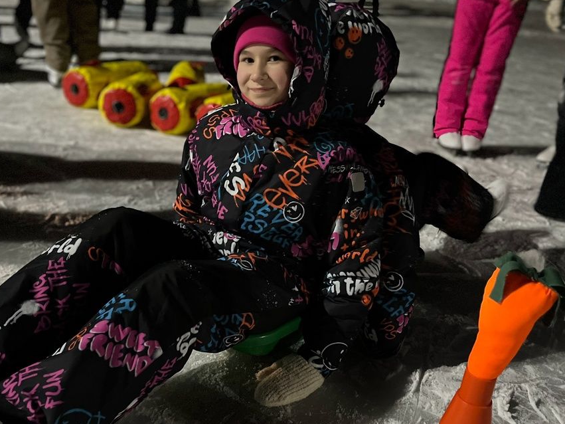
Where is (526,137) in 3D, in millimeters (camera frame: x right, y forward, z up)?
(1398, 4020, 423)

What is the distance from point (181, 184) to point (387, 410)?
2.40 feet

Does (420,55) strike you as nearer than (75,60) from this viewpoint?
No

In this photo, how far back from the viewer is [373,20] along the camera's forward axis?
1.60 metres

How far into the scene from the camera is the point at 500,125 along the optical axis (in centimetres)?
420

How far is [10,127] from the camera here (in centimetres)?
336

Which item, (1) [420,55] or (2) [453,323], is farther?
(1) [420,55]

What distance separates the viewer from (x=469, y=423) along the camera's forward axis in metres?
1.16

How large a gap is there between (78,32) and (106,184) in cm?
187

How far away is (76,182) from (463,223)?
157 centimetres

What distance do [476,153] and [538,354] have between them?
1880mm

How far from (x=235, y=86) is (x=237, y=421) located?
2.46ft

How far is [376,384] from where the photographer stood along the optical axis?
166 cm

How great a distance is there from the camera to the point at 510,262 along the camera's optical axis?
110cm

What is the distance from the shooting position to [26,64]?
4731 mm

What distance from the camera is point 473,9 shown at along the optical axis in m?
3.27

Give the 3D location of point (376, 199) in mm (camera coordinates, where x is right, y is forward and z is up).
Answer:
(211, 1549, 29)

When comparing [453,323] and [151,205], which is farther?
[151,205]

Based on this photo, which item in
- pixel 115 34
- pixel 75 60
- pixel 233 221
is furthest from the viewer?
pixel 115 34

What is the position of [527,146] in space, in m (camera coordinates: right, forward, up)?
(1.34, 3.85, 0.36)

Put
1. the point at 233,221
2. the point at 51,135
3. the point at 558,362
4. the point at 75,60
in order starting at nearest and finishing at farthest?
the point at 233,221 < the point at 558,362 < the point at 51,135 < the point at 75,60

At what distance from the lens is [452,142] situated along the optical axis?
348 cm

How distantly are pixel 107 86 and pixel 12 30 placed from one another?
9.52 ft
